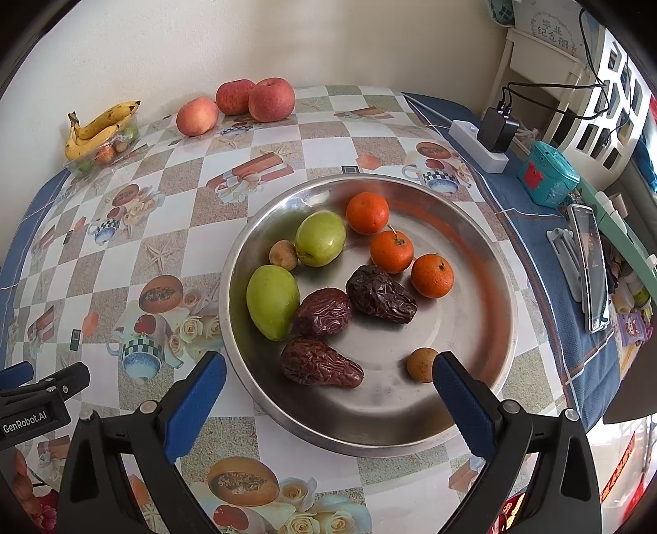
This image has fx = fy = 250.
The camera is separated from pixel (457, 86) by 0.40 m.
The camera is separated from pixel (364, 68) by 0.38 m.
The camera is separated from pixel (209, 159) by 0.28 m.
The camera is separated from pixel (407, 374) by 0.17 m.
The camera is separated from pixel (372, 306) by 0.17 m.
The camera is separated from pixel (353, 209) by 0.21 m.
